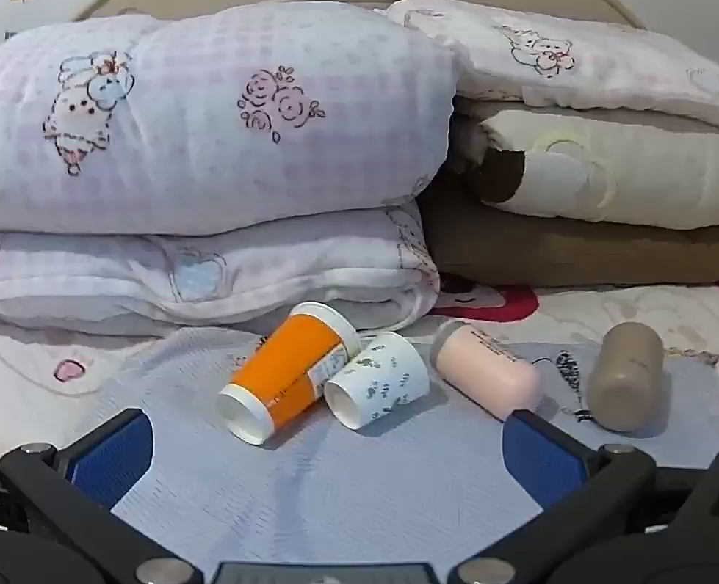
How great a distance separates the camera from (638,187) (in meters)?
0.67

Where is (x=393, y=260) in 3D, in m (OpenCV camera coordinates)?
(0.037, -0.035, 0.593)

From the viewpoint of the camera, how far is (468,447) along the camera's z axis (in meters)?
0.47

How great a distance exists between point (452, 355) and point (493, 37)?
0.42m

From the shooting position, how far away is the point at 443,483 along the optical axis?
438mm

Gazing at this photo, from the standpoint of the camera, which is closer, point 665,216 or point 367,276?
point 367,276

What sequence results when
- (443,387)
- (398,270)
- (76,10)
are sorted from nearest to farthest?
(443,387)
(398,270)
(76,10)

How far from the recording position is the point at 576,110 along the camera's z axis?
25.95 inches

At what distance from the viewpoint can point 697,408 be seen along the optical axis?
51.7 cm

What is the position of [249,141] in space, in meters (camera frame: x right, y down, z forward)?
(-0.105, -0.145, 0.504)

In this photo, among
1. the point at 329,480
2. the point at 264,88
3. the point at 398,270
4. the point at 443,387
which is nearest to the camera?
the point at 329,480

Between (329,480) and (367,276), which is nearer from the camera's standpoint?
(329,480)

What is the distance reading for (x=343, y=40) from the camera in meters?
0.52

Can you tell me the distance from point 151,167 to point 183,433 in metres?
0.26

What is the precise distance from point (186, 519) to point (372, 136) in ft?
1.27

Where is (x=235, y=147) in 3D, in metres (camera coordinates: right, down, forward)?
(-0.119, -0.139, 0.506)

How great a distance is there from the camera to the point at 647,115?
2.184 ft

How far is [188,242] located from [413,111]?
286 mm

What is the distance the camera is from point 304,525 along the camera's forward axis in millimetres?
392

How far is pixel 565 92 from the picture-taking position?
63.6cm

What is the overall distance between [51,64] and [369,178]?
38.0cm

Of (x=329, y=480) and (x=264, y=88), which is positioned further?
(x=264, y=88)

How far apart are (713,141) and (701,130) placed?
2.4 centimetres
